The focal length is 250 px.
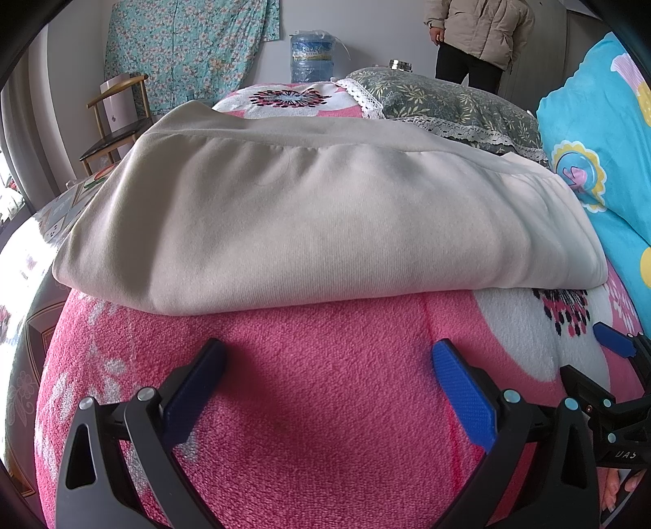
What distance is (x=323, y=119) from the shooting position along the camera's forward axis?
0.19m

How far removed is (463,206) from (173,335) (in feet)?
0.51

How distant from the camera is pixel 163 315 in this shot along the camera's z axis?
4.12 inches

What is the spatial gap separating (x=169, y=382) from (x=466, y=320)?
133 millimetres

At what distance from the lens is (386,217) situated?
102 millimetres

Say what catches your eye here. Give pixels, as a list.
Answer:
- beige puffer jacket [480,28]

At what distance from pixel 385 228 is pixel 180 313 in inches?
3.95

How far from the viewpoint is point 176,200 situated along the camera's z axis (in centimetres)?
11.4

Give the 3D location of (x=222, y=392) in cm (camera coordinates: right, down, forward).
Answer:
(-4.3, 5.0, 9.0)

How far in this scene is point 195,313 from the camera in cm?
10.3

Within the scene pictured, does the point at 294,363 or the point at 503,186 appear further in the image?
the point at 503,186

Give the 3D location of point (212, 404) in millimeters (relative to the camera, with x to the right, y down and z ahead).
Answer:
(-47, 54, 86)

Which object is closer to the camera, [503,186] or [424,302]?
[424,302]

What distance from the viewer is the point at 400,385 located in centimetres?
9.5

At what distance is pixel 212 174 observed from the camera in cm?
12.6

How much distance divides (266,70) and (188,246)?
1643mm

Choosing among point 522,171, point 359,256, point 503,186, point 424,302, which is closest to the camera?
point 359,256

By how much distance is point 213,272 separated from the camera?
10.0 cm
